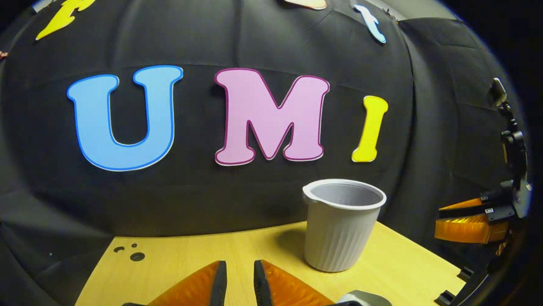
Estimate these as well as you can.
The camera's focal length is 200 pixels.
(1) Give me the depth of the spot at pixel [90, 65]. Answer in m. No need to be exact.
Solution: Around 0.27 metres.
(2) Range to the wooden desktop at [173, 263]? Answer in m. No need to be exact.
Solution: It's about 0.43 metres away.
(3) What's the camera's distance to the white ribbed garbage bin at [342, 225]? Answer in m. No need to be exact.
Solution: Maybe 0.39 metres.
(4) What's the camera depth reading for the spot at pixel [258, 195]? Answer in m. No need to be exact.
Solution: Depth: 0.54 metres.
(5) Okay, how far behind the spot at pixel [256, 223] does the spot at pixel [392, 134] sit? Answer in m. No need to be exact.
Solution: 0.13 metres.
(6) Which is further off, the spot at pixel [294, 268] or the spot at pixel [208, 39]?
Solution: The farther one is the spot at pixel [294, 268].
